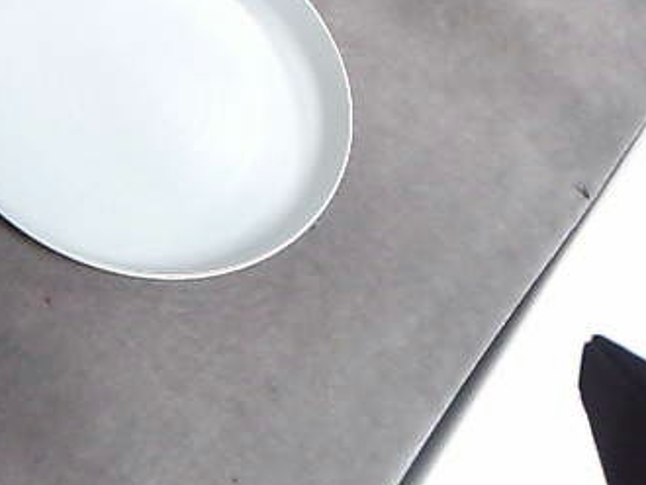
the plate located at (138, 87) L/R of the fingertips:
Left
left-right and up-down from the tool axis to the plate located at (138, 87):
Left 53 mm / down 40 mm
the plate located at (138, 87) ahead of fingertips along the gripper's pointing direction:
274 mm
